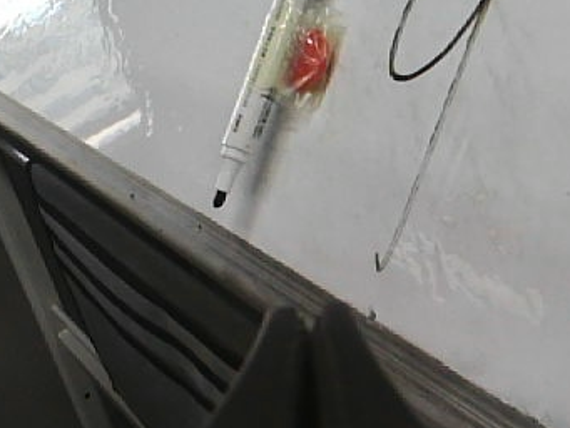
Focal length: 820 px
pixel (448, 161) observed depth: 29.7 cm
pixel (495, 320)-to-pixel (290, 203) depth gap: 8.2 cm
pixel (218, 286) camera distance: 37.1 cm
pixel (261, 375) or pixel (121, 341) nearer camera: pixel (261, 375)
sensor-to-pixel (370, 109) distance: 33.1 cm
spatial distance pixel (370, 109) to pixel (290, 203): 5.5 cm
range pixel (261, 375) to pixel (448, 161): 21.7 cm
